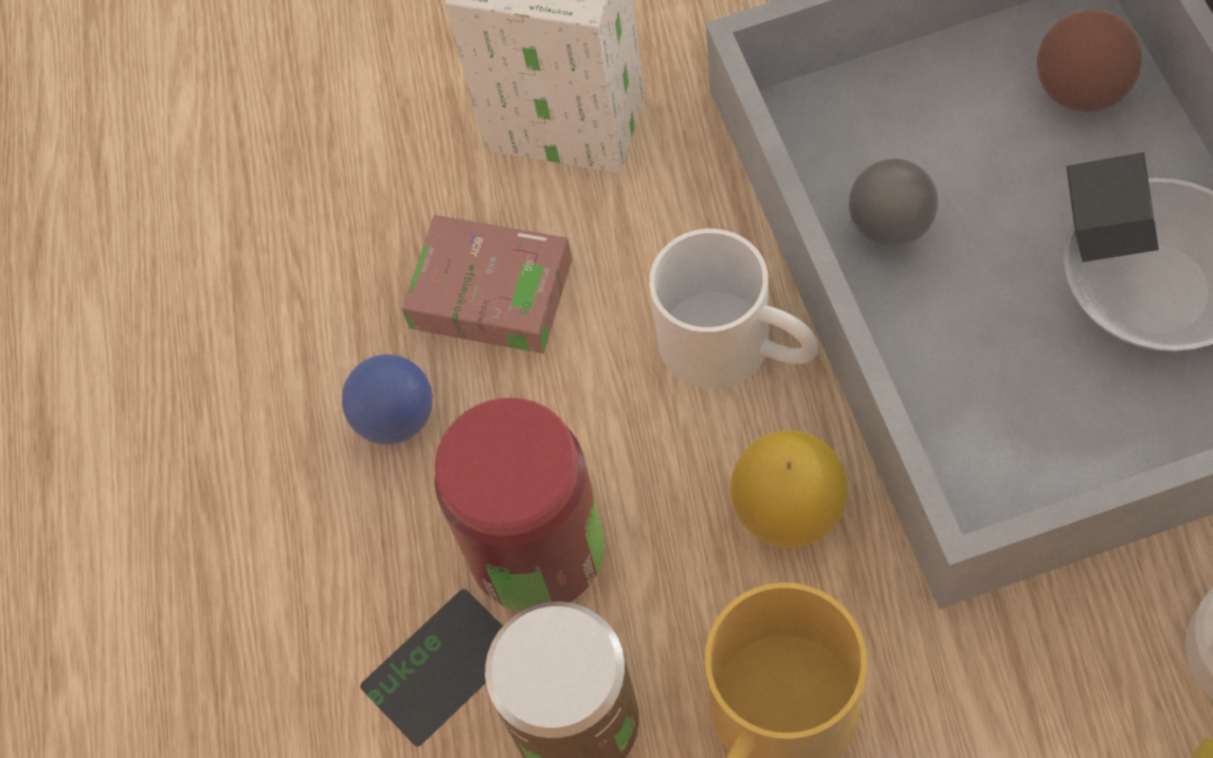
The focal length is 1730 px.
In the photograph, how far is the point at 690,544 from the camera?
1.050 m

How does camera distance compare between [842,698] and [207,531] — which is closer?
[842,698]

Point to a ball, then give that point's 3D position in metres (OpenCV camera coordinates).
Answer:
[1089,61], at (0.308, -0.203, 1.105)

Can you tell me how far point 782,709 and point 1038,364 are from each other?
273 millimetres

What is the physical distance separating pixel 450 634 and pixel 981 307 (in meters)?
0.392

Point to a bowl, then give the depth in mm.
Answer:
[1157,280], 1092 mm

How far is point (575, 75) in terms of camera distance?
42.63 inches

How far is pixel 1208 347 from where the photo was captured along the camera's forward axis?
107.3 centimetres

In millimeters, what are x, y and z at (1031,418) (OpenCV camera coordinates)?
(261, 24, 1063)

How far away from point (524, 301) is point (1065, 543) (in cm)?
36.5

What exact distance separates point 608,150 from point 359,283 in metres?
0.188

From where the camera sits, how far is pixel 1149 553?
1021 millimetres

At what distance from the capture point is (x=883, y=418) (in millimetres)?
994

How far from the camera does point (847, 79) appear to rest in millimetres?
1188

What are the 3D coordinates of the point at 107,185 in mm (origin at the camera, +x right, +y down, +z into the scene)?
(-349, -136, 1210)

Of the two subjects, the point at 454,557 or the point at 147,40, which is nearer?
the point at 454,557

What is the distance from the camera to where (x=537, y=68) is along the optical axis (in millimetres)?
1087

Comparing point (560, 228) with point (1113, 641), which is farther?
point (560, 228)

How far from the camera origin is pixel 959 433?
1.063 meters
